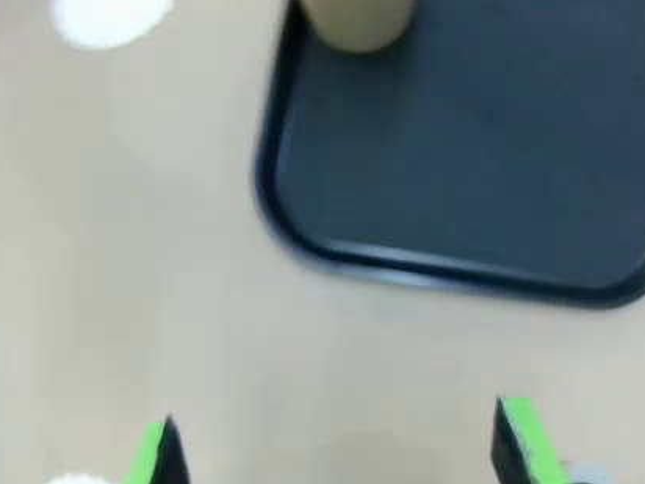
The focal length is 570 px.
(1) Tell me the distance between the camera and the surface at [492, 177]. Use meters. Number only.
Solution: 0.33
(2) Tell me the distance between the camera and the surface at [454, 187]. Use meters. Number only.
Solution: 0.33
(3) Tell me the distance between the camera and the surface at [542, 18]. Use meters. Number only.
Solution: 0.33
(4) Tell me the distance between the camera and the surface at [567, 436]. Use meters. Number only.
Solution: 0.31
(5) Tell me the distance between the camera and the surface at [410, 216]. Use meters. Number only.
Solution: 0.33
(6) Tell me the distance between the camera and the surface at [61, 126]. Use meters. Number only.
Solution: 0.36
